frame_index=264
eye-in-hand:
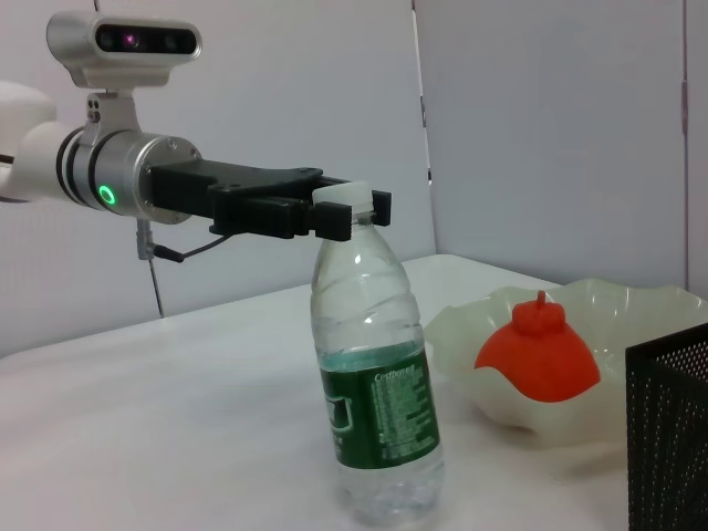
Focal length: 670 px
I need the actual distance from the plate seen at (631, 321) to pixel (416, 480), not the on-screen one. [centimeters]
About 25.3 cm.
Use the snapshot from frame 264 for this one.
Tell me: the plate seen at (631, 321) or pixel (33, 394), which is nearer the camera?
The plate seen at (631, 321).
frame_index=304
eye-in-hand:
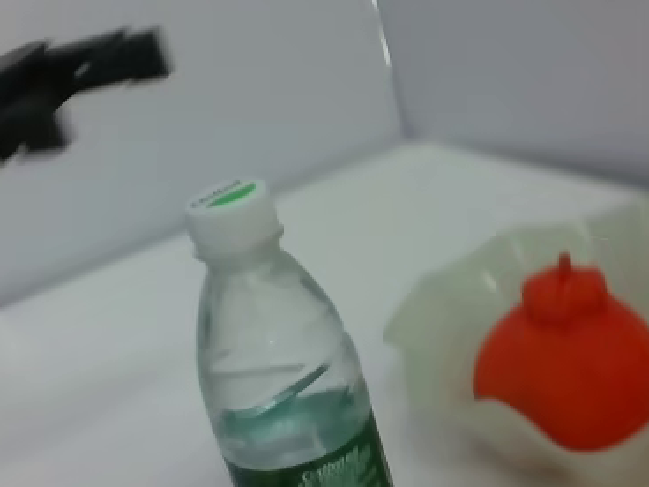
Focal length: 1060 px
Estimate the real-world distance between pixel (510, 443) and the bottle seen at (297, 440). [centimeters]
About 12.0 cm.
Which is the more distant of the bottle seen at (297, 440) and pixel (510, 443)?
Pixel (510, 443).
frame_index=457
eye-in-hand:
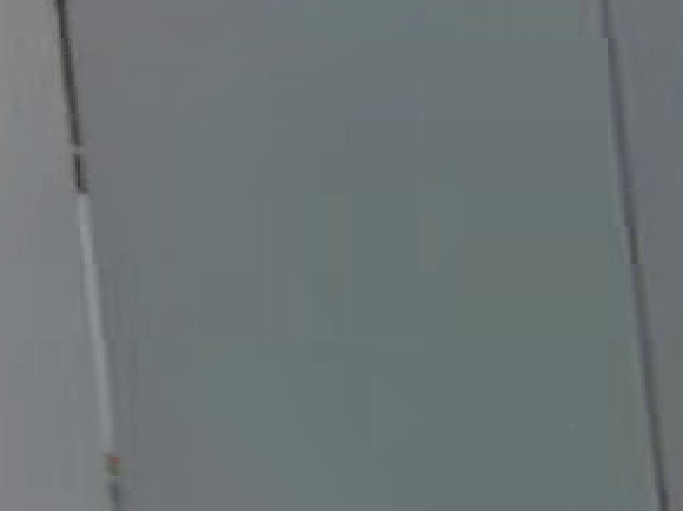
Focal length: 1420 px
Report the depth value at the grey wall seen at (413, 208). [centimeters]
About 62.3 cm.
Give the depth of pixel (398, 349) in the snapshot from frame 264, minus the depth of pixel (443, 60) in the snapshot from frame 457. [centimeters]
-22.9 cm.
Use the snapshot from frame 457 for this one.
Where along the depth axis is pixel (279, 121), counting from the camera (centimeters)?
About 68.8 cm.
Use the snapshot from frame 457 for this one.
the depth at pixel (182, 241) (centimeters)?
About 75.6 cm.
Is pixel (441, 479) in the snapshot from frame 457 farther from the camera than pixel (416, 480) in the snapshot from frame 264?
Yes.
